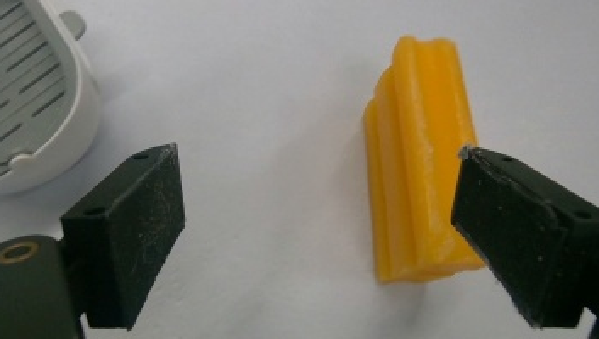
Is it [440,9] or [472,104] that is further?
[440,9]

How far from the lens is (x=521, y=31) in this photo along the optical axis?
27.5cm

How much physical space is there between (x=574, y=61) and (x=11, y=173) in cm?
35.2

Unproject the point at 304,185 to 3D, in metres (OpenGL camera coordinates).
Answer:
(0.003, -0.009, -0.214)

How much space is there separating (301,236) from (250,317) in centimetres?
4.9

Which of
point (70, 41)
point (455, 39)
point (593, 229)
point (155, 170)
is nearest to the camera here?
point (593, 229)

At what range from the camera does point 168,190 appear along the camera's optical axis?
0.322ft

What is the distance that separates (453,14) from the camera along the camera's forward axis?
0.906 feet

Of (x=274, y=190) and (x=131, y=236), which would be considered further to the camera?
(x=274, y=190)

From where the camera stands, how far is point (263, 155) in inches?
8.64

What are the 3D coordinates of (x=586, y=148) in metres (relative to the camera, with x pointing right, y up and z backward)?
(0.186, 0.014, -0.240)

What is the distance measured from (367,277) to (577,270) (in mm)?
131

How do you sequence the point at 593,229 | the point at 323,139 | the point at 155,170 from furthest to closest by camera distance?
1. the point at 323,139
2. the point at 155,170
3. the point at 593,229

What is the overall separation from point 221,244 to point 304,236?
0.148 feet

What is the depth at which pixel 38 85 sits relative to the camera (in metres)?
0.184

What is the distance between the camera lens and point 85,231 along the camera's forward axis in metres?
0.069

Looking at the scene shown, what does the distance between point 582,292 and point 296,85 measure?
196mm

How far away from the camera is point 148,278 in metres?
0.085

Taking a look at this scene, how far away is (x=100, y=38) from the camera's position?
244 mm

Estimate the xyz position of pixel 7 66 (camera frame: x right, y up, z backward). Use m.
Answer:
(-0.152, 0.053, -0.190)

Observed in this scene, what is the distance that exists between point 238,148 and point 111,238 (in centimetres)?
15.2

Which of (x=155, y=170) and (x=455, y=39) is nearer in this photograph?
(x=155, y=170)

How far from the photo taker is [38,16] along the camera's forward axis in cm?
18.3
